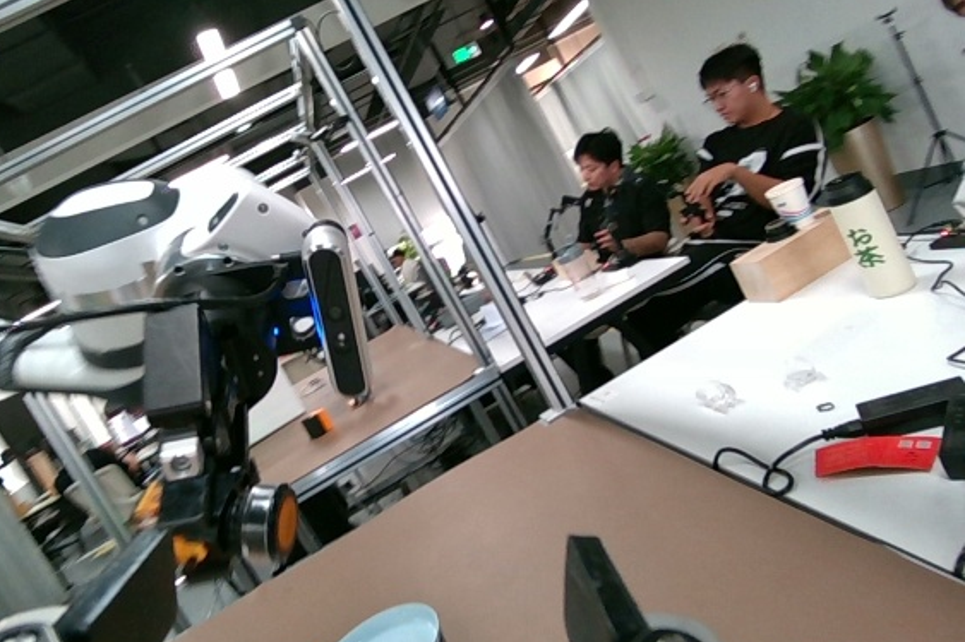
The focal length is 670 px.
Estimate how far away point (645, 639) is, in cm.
10.7
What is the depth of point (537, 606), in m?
0.771
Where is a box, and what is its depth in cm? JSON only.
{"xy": [772, 271], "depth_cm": 127.8}
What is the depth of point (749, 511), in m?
0.731
